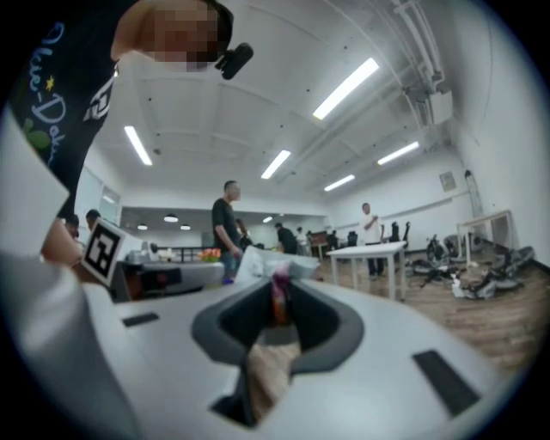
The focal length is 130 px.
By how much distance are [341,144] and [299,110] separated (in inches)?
63.14

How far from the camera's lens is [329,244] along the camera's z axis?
15.928 feet

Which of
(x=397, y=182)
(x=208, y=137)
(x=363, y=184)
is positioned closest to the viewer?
(x=208, y=137)

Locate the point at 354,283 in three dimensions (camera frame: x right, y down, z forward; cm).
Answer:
(117.0, 105.5, 172.9)

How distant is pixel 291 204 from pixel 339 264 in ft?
9.29

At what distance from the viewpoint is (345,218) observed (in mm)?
5328

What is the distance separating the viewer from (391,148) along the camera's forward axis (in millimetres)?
2713

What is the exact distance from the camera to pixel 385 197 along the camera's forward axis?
382.0cm

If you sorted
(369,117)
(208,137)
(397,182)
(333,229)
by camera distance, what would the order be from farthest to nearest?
(333,229) > (397,182) > (208,137) > (369,117)

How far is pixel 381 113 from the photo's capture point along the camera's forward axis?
198.4 centimetres

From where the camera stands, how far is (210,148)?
3181 mm

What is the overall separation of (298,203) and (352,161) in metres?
2.60

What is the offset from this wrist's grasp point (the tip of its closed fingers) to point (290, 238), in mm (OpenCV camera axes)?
(296, 583, 3495)

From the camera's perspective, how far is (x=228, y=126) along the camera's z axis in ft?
8.57

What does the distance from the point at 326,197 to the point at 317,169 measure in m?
2.21

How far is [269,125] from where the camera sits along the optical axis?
8.857 ft

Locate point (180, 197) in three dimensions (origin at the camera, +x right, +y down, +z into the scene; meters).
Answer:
(-2.950, -0.555, 3.248)

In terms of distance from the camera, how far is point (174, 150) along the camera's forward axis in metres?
2.89

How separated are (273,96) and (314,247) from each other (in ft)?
20.49

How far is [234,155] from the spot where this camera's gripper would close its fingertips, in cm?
314.4

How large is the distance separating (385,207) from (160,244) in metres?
10.48

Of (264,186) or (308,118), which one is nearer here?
(308,118)

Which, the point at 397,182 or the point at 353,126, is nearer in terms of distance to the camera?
the point at 353,126

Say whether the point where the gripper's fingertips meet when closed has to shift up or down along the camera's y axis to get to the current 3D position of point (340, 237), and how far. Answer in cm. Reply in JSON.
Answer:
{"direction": "down", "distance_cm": 93.5}

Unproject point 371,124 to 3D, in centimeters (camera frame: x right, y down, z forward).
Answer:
(221.2, -221.5, 232.7)

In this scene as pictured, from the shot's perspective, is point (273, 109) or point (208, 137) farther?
point (208, 137)

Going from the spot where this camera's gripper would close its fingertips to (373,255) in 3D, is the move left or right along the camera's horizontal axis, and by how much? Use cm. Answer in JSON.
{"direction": "right", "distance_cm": 96.8}
